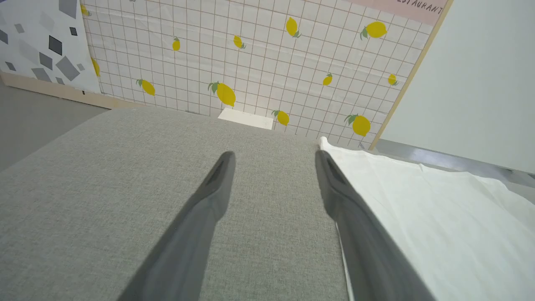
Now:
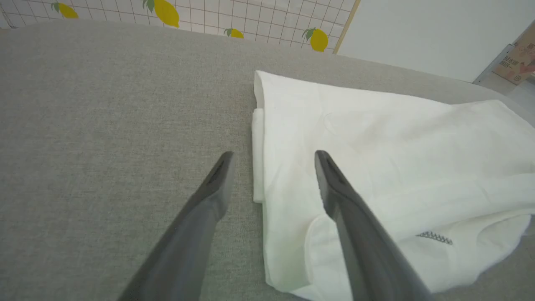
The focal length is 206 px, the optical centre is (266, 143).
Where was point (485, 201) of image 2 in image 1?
out of view
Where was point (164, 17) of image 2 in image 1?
[223, 98]
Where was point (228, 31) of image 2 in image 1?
[275, 112]
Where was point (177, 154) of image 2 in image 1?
[222, 282]
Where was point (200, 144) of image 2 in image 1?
[245, 270]
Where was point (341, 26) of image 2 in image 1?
[384, 114]
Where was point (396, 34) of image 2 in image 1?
[442, 121]
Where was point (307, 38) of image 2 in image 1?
[349, 123]
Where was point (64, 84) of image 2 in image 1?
[135, 182]
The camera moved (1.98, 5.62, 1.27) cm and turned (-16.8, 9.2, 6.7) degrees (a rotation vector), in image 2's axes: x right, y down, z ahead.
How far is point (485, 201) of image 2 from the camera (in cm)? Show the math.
Match in image 1: out of view, so can't triangulate
Depth: about 17.6 cm
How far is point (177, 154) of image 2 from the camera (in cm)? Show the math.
Match in image 1: (222, 282)
Lens distortion: small
Without the rotation = (222, 282) rotated by (16.8, -9.2, -6.7) degrees = (206, 216)
Parallax in y = 216 - 154 = 62 px
Pixels from centre = 216 - 143 = 73 px
Depth = (focal length * move down - pixels from centre * move ahead) / parallax = (206 * 5.62 - 73 * 1.27) / 62 = (1157.72 - 92.71) / 62 = 1065.01 / 62 = 17.2 cm
